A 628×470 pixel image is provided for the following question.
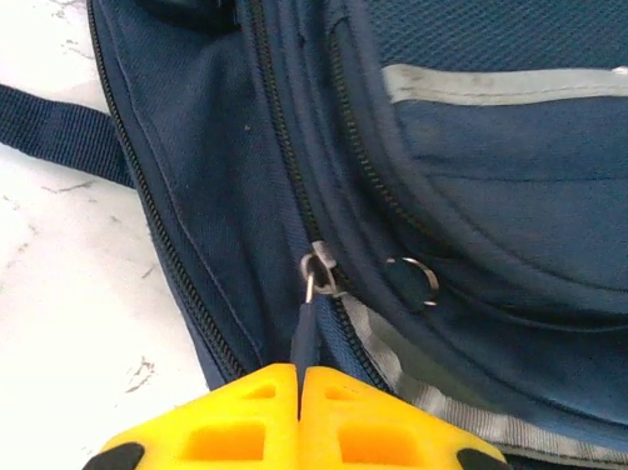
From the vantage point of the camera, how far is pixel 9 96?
16.2 cm

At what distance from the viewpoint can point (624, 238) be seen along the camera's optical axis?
11.6cm

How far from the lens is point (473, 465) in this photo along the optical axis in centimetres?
6.1

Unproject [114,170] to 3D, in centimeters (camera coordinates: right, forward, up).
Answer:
(-7.1, 17.2, 2.3)

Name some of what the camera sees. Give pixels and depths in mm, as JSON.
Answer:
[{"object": "backpack", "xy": [522, 169], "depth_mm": 114}]

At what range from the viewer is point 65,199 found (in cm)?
17.1

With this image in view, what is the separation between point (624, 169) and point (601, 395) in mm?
59

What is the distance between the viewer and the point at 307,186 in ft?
0.416

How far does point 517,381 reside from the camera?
123 mm

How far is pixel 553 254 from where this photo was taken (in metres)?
0.111

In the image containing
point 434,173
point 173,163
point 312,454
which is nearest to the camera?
point 312,454

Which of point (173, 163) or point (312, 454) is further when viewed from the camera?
point (173, 163)

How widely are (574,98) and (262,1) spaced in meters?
0.085

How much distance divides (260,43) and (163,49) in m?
0.043

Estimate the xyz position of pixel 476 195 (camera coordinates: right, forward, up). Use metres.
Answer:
(0.036, 0.111, 0.009)

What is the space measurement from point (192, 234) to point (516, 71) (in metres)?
0.099

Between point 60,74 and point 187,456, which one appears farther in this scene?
point 60,74

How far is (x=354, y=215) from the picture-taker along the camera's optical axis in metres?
0.120
